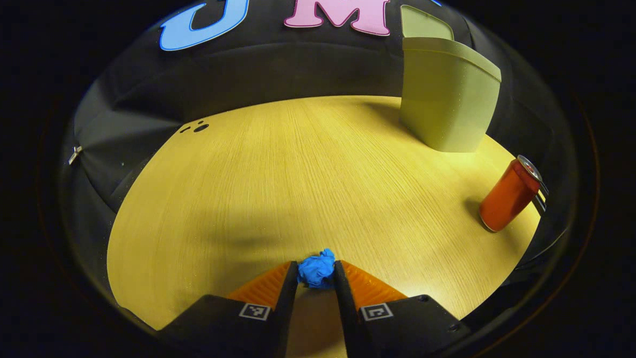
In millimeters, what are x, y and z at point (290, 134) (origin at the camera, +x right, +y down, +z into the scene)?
(-56, -103, 340)

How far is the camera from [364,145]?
0.999ft

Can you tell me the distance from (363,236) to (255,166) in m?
0.199

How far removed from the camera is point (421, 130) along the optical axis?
323 millimetres

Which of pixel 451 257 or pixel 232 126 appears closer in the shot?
pixel 451 257

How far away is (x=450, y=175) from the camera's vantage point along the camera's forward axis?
0.784 feet

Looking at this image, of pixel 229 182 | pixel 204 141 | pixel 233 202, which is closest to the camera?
pixel 233 202

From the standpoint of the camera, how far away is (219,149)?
31.3 centimetres

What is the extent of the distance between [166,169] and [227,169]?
0.600ft

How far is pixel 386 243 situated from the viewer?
15.8 centimetres

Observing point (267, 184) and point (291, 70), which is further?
point (291, 70)

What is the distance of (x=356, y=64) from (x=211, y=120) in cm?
52.2

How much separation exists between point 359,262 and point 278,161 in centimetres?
20.5

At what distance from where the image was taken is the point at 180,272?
0.121 metres

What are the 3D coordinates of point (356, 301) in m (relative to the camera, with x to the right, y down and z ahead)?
(0.022, 0.077, 0.071)

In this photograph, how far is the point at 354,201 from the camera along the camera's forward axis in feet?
0.668

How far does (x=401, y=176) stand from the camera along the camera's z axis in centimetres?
23.7

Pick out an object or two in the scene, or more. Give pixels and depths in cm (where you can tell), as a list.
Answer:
- crumpled paper (316, 269): 12.1 cm
- bin (447, 93)
- can (508, 195)
- worktop (291, 177): 23.8 cm
